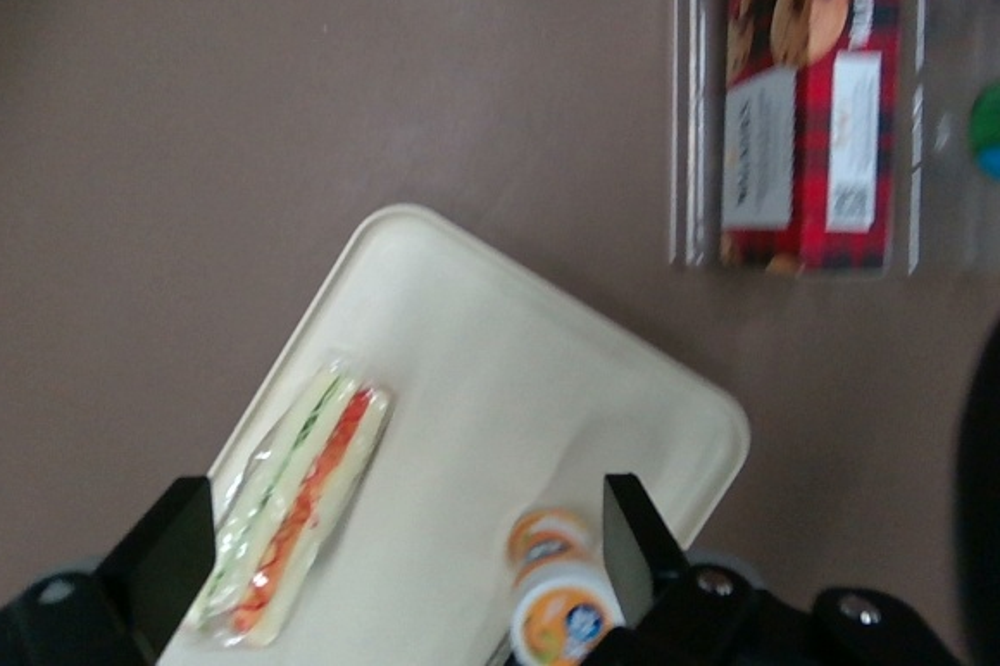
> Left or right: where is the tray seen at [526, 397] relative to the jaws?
right
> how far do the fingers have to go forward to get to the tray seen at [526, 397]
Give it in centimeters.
23.8 centimeters
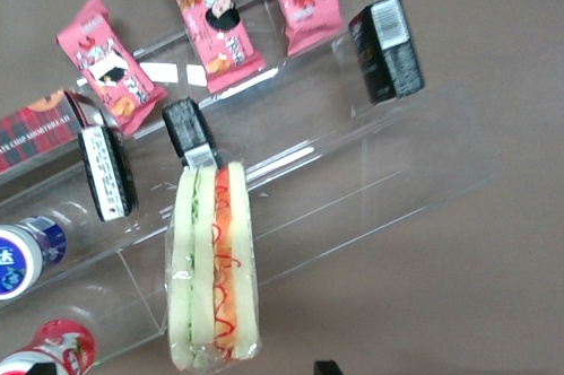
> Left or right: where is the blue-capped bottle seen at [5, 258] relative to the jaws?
left
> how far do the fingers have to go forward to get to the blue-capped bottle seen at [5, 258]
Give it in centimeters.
16.4 centimeters
